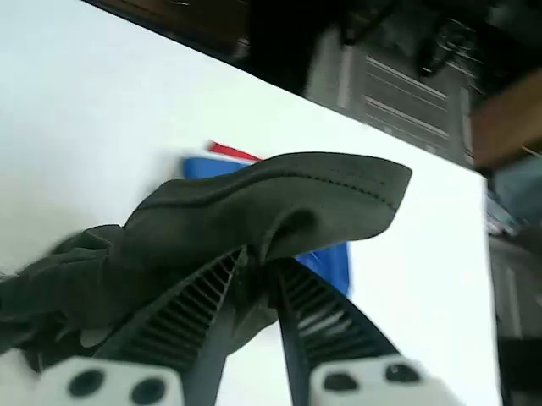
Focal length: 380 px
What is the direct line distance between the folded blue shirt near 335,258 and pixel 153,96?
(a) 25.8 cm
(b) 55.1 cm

a

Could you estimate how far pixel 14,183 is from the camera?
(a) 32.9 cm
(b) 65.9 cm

a

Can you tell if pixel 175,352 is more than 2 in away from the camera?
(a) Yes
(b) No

a

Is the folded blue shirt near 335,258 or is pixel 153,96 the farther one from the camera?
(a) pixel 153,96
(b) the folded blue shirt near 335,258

a

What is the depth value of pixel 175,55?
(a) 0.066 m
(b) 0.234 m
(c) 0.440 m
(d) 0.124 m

c

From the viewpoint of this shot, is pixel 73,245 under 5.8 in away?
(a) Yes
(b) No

b

